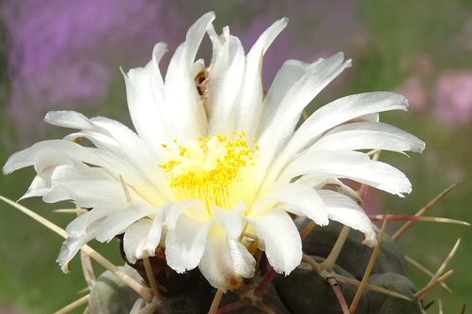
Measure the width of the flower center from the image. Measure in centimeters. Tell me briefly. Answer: About 1.4 centimeters across.
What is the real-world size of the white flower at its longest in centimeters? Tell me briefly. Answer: Approximately 6.5 centimeters.
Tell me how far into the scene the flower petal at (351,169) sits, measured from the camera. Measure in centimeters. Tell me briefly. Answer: Somewhere near 15.7 centimeters.
